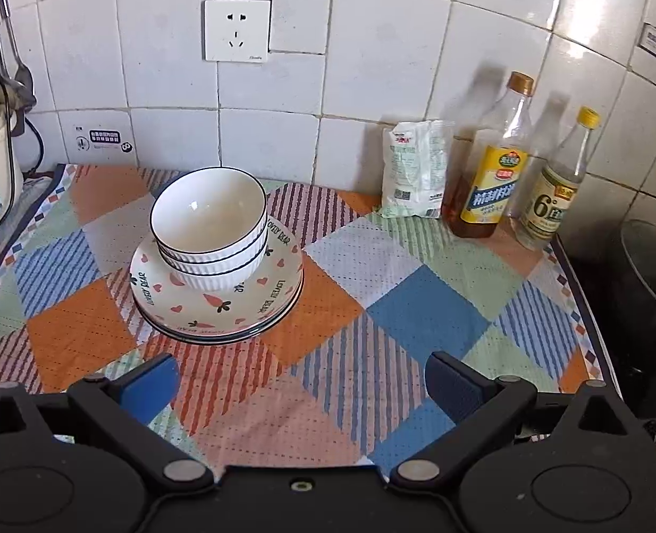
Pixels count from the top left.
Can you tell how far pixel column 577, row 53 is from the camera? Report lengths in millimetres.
About 426 millimetres from the camera.

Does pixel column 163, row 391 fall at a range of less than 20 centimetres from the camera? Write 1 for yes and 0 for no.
1

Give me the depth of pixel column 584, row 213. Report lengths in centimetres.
Looks like 62.5 centimetres.

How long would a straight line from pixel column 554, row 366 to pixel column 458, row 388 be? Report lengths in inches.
17.0 inches

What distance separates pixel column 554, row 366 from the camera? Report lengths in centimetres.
Somewhere near 44.5 centimetres.

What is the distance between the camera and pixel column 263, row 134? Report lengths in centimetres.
Roughly 57.0 centimetres.

